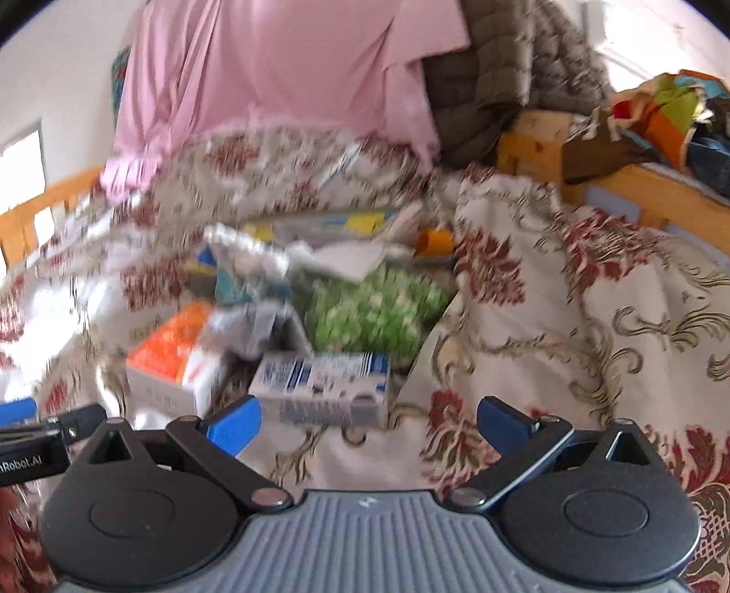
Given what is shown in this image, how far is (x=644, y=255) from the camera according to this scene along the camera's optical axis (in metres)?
0.249

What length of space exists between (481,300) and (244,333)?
261 mm

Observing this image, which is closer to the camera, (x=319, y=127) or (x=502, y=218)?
(x=502, y=218)

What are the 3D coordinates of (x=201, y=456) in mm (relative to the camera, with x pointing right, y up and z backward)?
(-40, -33, -68)

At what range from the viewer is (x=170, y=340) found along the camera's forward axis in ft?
0.900

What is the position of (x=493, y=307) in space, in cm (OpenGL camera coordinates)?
(14.3, 1.0, -37.1)

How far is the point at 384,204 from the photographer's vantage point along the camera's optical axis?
678 millimetres

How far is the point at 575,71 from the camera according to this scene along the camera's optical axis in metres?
0.586

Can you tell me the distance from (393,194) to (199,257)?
0.425 meters

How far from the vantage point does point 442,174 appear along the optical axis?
77.7cm

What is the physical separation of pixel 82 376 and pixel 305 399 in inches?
9.21

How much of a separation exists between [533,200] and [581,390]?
33.7 centimetres

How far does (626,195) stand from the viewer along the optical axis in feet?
1.223

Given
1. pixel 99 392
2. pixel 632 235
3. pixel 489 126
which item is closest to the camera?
pixel 99 392

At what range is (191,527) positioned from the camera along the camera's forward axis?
1.67 inches

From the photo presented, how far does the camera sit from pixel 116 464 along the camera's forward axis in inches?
2.13

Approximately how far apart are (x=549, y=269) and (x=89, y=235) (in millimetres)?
731

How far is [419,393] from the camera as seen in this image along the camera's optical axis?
0.259 metres

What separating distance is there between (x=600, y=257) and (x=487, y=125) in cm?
57.0

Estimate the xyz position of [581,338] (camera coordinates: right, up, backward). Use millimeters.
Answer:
(220, -23, -302)

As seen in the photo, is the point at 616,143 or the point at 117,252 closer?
the point at 616,143

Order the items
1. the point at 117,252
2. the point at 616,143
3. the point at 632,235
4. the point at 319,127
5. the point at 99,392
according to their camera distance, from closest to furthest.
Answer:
the point at 99,392, the point at 632,235, the point at 616,143, the point at 117,252, the point at 319,127
